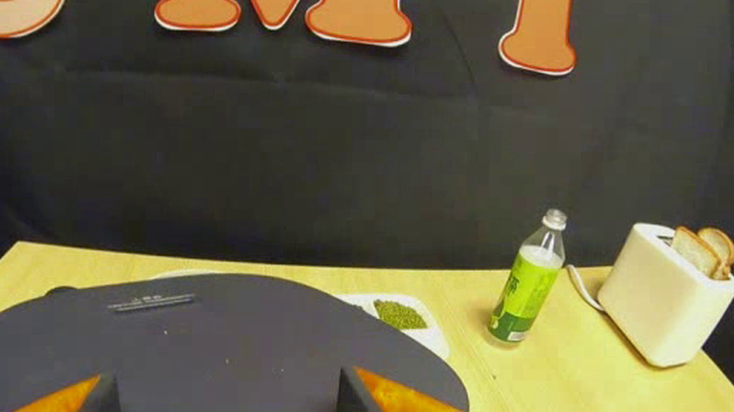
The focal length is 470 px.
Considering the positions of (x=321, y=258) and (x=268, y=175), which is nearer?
(x=268, y=175)

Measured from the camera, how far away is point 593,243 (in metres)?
0.923

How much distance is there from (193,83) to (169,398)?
56.6 centimetres

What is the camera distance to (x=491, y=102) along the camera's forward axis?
2.370 feet

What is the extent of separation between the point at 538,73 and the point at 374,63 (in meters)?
0.300

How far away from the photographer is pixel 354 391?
137 mm

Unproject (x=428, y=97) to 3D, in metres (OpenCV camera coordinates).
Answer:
(0.102, -0.185, 0.693)

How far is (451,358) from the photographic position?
1.848 feet

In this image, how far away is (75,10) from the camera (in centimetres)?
50.8

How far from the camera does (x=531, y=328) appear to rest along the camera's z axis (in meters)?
0.657

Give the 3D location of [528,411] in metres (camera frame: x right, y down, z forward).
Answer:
(0.215, 0.270, 0.481)

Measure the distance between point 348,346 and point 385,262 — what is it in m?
0.611

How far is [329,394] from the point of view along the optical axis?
0.166 metres

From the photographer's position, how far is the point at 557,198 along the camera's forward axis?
842 mm

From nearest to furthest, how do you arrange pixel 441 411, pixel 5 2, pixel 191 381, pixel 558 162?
1. pixel 441 411
2. pixel 191 381
3. pixel 5 2
4. pixel 558 162

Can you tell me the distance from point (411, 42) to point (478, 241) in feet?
1.356

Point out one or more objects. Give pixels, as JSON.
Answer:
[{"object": "toaster", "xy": [666, 315]}, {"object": "rice cooker lid", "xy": [215, 358]}]

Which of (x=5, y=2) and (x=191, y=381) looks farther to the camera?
(x=5, y=2)
